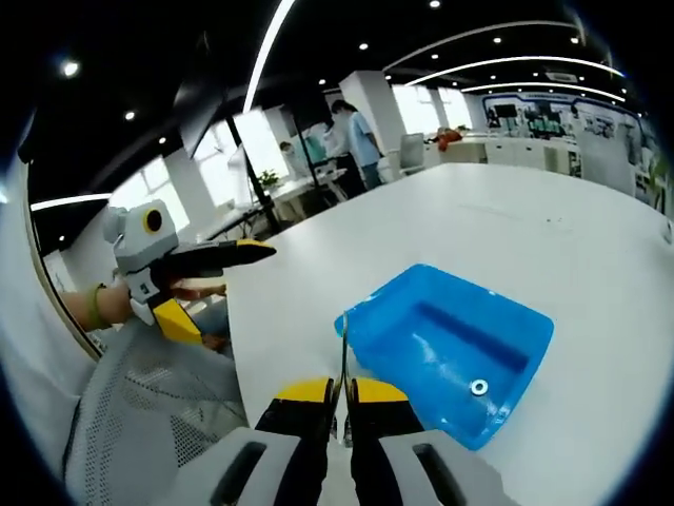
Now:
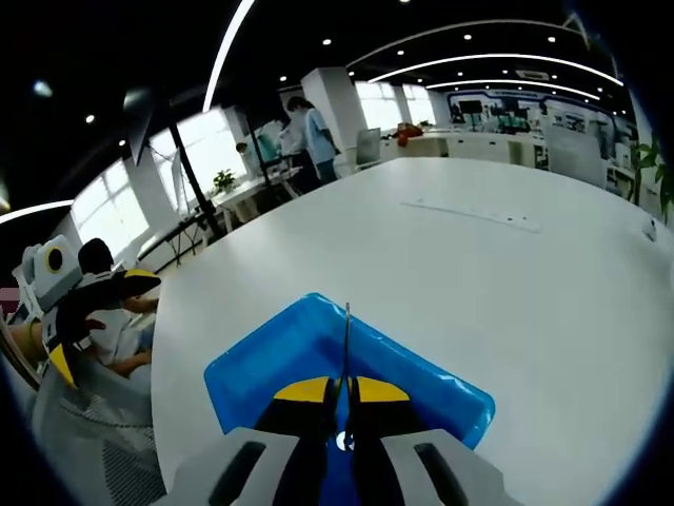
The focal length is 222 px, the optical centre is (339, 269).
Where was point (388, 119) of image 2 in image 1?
[425, 123]
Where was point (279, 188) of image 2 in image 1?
[326, 189]
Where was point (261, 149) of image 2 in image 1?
[309, 150]
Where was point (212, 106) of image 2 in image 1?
[252, 107]
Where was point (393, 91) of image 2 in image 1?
[429, 94]
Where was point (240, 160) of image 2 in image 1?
[283, 161]
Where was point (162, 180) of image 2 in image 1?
[203, 178]
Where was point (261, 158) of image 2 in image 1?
[309, 159]
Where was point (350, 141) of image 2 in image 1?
[391, 145]
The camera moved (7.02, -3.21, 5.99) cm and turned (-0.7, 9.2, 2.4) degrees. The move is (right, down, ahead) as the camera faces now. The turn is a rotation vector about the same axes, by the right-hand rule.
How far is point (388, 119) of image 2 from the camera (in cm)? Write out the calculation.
Match in image 1: (425, 123)
Lens distortion: too large to triangulate
Depth by eye: about 429.7 cm
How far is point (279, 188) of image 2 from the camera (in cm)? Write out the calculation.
Match in image 1: (326, 189)
Lens distortion: too large to triangulate
Depth by eye: about 207.4 cm
